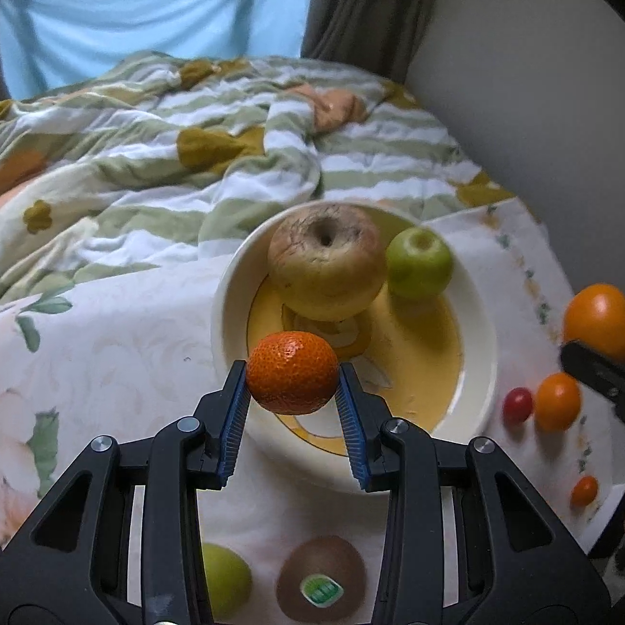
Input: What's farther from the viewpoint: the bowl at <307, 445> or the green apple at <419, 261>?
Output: The green apple
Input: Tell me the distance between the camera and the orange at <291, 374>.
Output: 97 mm
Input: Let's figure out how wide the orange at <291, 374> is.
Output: 33 mm
